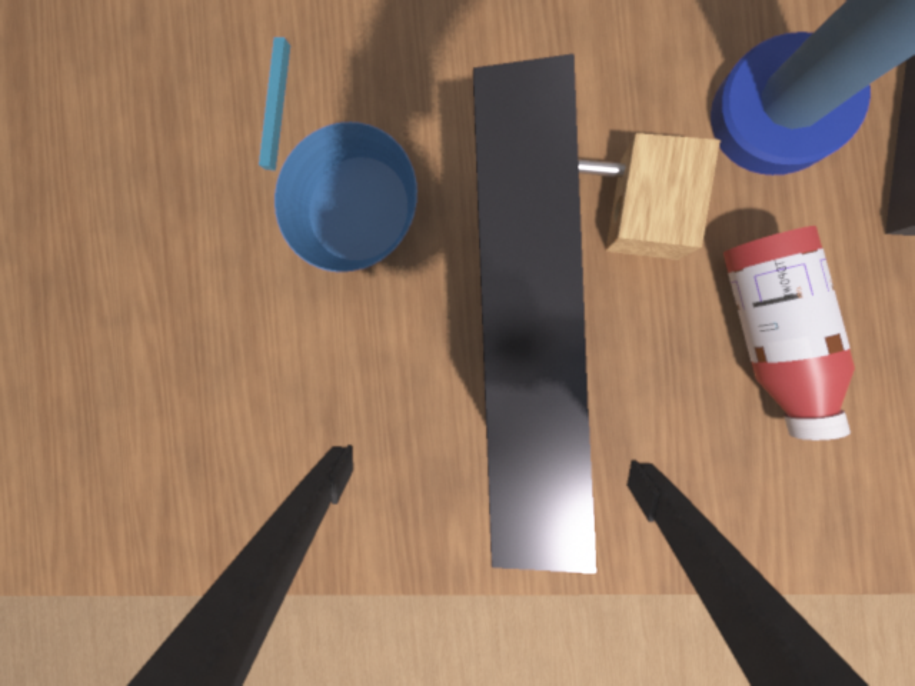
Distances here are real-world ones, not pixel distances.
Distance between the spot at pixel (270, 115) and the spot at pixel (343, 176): 8.1 centimeters
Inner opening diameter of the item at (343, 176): 11.2 centimeters
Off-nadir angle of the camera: 8°
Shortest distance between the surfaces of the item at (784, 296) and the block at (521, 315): 11.6 centimeters
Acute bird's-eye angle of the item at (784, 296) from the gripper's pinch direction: 74°
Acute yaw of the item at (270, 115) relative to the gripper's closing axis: 85°
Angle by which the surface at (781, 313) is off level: 37°
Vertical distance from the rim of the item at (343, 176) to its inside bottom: 2.6 centimeters
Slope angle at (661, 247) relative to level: 88°
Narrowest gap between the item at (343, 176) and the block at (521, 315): 5.5 centimeters
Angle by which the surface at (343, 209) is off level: 0°
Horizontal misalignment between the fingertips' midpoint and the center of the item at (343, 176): 19.6 centimeters
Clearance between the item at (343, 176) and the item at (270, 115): 3.3 centimeters
